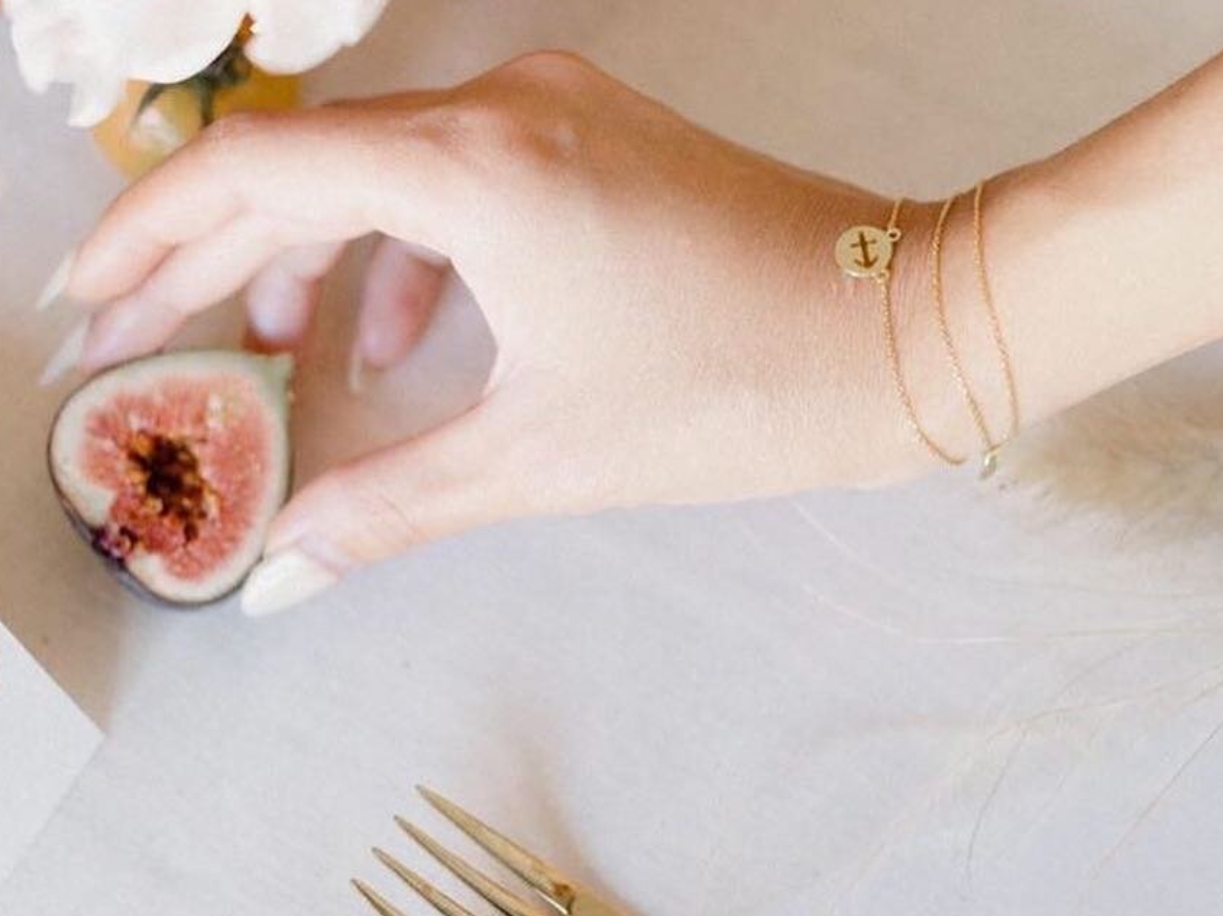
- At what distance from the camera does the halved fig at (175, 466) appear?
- About 546mm.
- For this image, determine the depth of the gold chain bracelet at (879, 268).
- About 527mm.
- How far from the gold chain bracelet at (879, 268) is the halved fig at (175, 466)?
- About 129mm.
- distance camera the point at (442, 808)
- About 536mm.
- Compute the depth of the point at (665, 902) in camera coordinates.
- About 539mm.
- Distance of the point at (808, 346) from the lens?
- About 526mm.
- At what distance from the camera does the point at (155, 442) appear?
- About 548mm.
